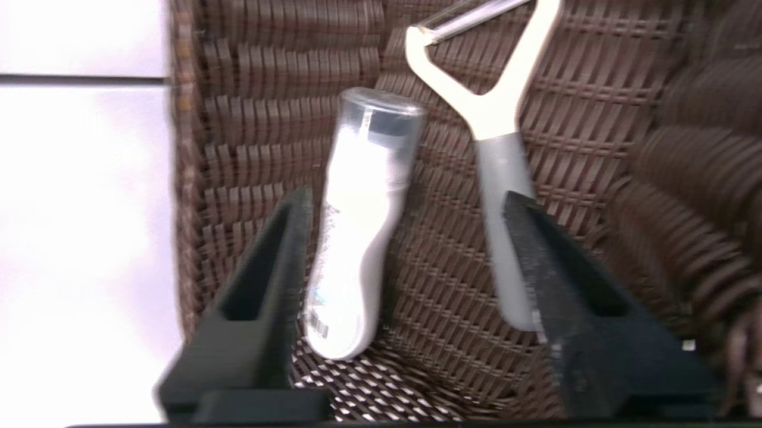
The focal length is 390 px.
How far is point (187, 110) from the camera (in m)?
0.151
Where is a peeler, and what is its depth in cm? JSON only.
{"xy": [490, 110], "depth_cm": 15.4}
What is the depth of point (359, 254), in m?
0.194
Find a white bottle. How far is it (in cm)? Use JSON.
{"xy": [379, 126], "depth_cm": 16.8}
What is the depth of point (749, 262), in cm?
7.2
